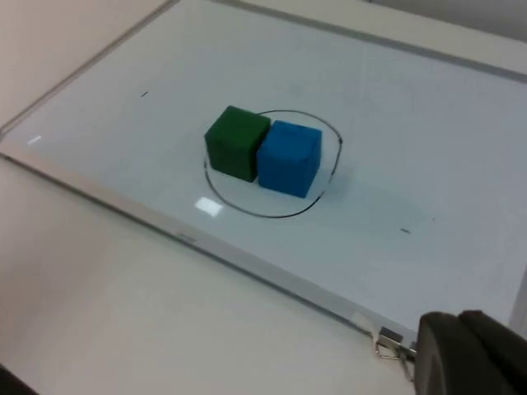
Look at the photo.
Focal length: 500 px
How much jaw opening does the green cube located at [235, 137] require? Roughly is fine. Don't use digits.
five centimetres
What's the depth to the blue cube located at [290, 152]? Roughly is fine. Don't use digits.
forty-six centimetres
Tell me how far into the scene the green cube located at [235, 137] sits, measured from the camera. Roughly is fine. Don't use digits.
forty-nine centimetres
